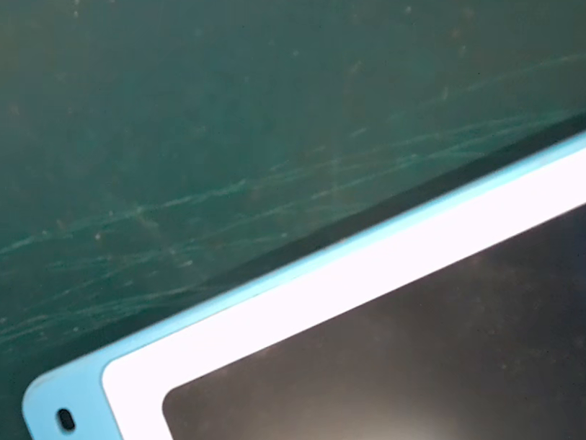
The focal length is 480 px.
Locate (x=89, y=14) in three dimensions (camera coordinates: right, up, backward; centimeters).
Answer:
(-3.8, 3.6, -9.1)

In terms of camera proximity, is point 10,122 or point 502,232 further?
point 502,232

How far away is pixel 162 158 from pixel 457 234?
0.057 metres

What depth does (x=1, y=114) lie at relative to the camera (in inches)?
3.28

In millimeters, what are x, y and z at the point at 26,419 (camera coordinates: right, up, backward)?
(-47, -33, -75)

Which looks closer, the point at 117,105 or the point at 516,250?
the point at 117,105

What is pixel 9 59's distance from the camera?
0.279 ft

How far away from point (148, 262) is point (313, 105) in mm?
42

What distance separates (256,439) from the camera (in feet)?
0.288

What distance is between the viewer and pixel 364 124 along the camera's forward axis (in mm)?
107

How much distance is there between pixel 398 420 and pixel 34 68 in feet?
0.304

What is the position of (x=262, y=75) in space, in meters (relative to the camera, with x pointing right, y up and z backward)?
(-0.007, 0.025, -0.101)

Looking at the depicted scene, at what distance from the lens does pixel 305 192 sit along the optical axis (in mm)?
102

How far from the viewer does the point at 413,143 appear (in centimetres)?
11.0

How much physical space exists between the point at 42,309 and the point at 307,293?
50 millimetres

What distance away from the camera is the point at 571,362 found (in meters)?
0.114

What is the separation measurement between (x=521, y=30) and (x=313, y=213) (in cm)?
5.1

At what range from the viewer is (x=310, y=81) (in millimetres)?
104

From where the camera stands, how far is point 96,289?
0.280ft
